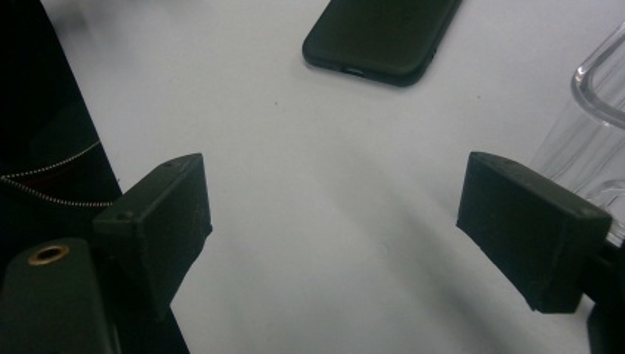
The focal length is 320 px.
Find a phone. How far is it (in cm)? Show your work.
Pixel: (373, 39)
Edge pixels: (304, 43), (438, 43)
Span in pixels = 438 - 304 = 134 px
Real span: about 7.8 cm
Depth = focal length * real span / span in pixels = 320 * 7.8 / 134 = 18.6 cm
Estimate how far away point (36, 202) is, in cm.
25.8
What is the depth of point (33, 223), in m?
0.249
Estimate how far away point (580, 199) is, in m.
0.069
